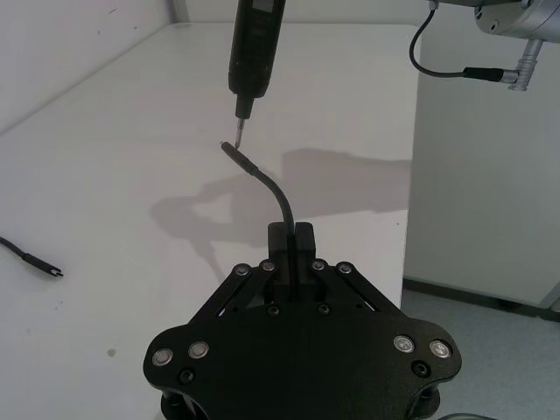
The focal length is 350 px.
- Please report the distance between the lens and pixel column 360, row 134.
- Roughly 15.9 inches from the viewpoint.
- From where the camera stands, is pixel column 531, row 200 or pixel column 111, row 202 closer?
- I'd say pixel column 111, row 202.
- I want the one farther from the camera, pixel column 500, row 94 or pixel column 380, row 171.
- The farther one is pixel column 500, row 94.
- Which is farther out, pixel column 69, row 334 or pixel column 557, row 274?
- Pixel column 557, row 274 is more distant.
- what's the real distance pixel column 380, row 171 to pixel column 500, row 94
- Roughly 22.6 inches in a straight line.
